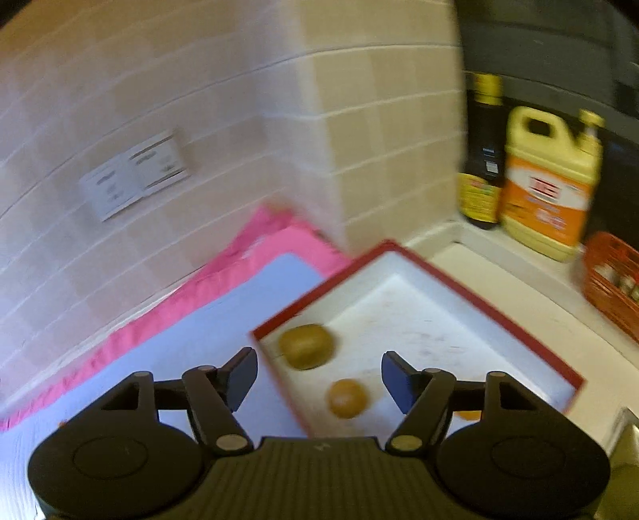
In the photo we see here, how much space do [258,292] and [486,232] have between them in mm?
414

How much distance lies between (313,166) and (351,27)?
195mm

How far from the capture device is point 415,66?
0.318m

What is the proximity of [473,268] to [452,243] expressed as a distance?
7.8cm

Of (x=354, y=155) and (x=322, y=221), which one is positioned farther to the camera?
(x=322, y=221)

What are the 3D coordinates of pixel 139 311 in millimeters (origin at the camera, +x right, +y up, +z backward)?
(-351, -60, -492)

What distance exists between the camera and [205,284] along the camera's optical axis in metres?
0.505

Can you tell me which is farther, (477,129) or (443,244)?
(443,244)

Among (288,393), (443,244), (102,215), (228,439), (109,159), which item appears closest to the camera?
(228,439)

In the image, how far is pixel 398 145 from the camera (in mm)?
377

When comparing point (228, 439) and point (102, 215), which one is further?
point (102, 215)

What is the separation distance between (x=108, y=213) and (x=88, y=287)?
149 millimetres

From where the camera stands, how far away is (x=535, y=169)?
0.332m

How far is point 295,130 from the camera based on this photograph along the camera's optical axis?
1.198 ft

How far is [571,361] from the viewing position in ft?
0.985

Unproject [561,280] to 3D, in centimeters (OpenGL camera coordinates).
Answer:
(37.6, 0.1, -35.7)

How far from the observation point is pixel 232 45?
0.352 m

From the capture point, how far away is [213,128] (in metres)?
0.418

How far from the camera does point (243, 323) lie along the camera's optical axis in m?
0.445

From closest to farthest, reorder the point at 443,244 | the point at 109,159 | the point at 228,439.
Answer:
the point at 228,439 < the point at 109,159 < the point at 443,244

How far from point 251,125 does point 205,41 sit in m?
0.175

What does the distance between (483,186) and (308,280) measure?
32.8cm

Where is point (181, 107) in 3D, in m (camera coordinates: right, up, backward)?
(-0.221, 0.270, -0.371)
